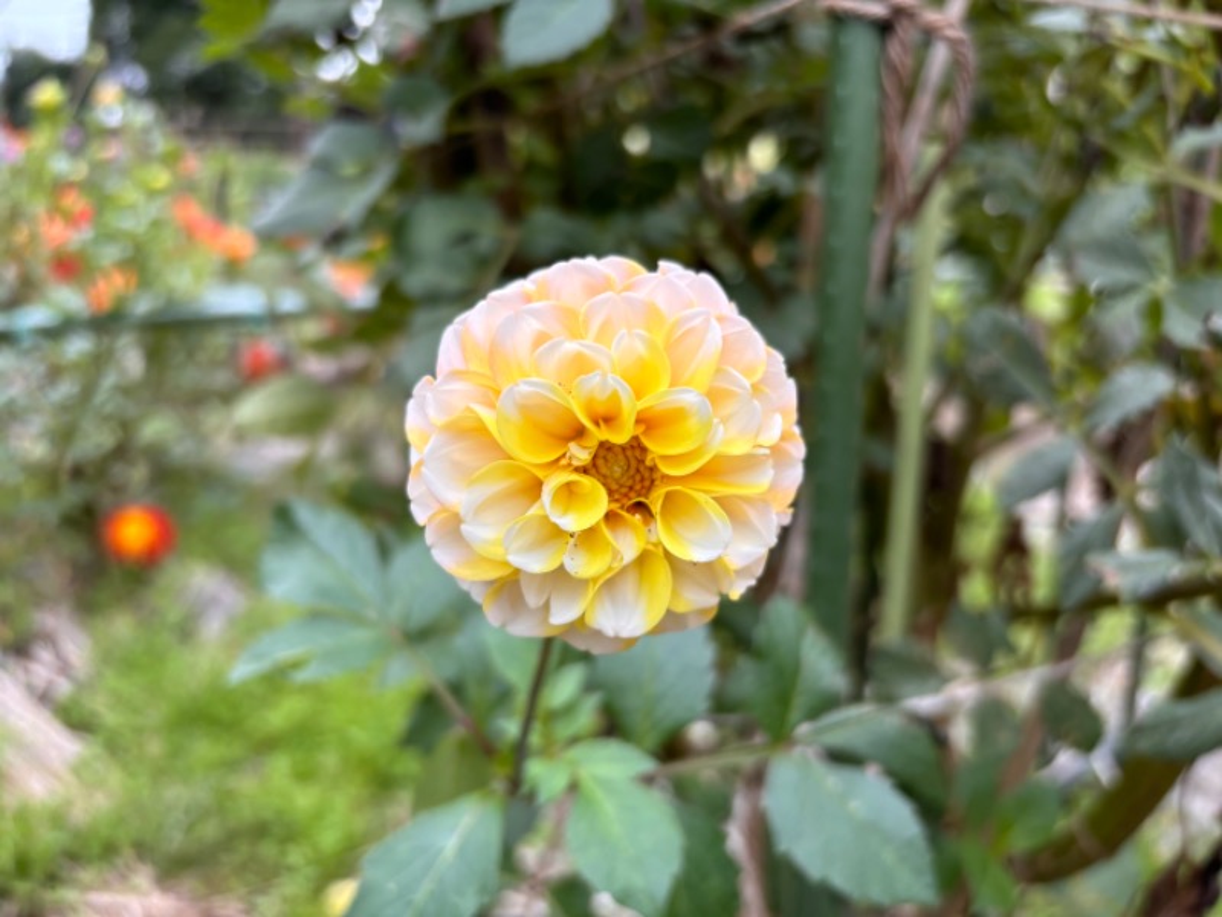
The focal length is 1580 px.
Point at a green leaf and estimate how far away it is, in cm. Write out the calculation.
Position in the image: (848, 830)
Endpoints: (769, 772), (937, 894)
Size in the image = √((937 - 769)² + (894 - 772)²) = 208 px
Actual size ≈ 5.9 cm
Distance = focal length · actual size / size in the image = 1580 · 5.9 / 208 = 44.8 cm
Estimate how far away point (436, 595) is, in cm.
48.6
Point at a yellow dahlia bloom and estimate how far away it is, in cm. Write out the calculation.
Position in the image: (605, 453)
Endpoints: (428, 541), (782, 361)
Size in the image = √((782 - 428)² + (541 - 361)²) = 397 px
Actual size ≈ 8.9 cm
Distance = focal length · actual size / size in the image = 1580 · 8.9 / 397 = 35.4 cm
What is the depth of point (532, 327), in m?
0.351
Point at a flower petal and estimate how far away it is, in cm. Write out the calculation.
Position in the image: (633, 598)
Endpoints: (601, 630), (666, 563)
Size in the image = √((666 - 601)² + (630 - 563)²) = 93 px
Actual size ≈ 2.1 cm
Distance = focal length · actual size / size in the image = 1580 · 2.1 / 93 = 35.7 cm
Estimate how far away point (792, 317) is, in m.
0.571
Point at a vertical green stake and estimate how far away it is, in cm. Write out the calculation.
Position in the image: (842, 320)
Endpoints: (846, 654), (856, 22)
Size in the image = √((856 - 846)² + (654 - 22)²) = 632 px
Actual size ≈ 20.7 cm
Distance = focal length · actual size / size in the image = 1580 · 20.7 / 632 = 51.8 cm
